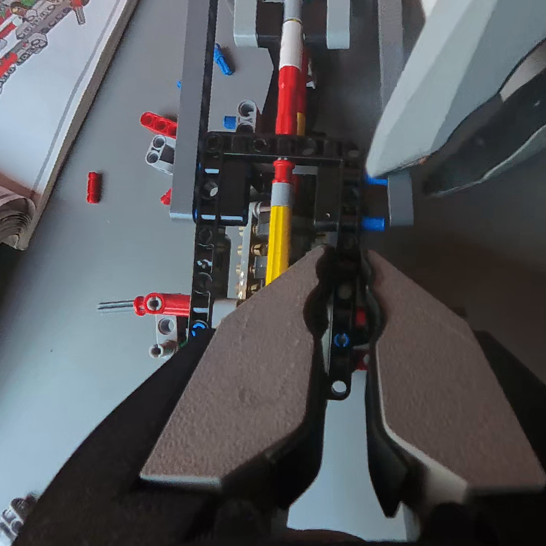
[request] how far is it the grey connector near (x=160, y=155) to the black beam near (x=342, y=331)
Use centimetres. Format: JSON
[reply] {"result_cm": 13.1}
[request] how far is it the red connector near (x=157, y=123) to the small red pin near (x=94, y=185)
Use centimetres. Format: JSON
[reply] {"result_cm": 4.5}
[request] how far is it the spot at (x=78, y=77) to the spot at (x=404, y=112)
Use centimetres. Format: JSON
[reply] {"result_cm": 19.3}
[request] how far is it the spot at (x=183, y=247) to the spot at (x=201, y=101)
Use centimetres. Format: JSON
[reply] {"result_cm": 7.9}
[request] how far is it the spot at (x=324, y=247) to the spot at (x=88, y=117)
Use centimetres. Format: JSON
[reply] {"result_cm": 17.3}
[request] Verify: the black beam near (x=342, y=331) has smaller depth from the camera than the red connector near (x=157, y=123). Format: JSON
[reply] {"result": true}
